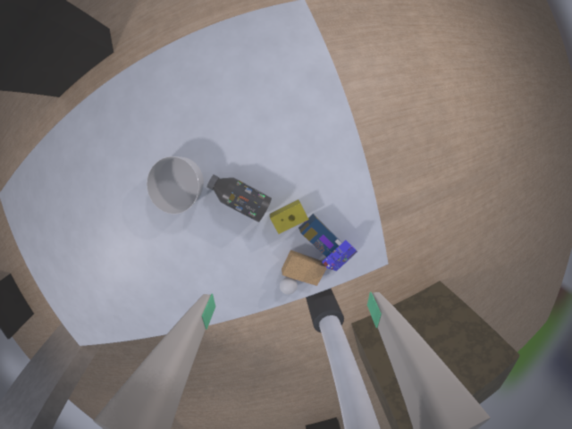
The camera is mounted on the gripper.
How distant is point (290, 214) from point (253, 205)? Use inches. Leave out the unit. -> 3
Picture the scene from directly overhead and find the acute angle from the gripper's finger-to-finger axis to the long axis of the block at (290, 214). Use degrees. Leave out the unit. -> 25
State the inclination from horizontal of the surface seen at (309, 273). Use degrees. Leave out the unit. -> 0
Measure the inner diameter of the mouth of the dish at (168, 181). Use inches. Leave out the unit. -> 5
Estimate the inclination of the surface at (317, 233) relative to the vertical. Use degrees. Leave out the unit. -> 90
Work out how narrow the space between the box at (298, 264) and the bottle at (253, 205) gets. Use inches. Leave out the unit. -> 4
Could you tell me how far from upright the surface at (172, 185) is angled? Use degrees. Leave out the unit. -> 90
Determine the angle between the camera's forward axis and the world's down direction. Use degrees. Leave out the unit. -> 17
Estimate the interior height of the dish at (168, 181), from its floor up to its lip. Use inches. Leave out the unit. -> 2
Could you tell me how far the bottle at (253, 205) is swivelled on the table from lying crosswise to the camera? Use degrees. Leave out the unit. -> 30
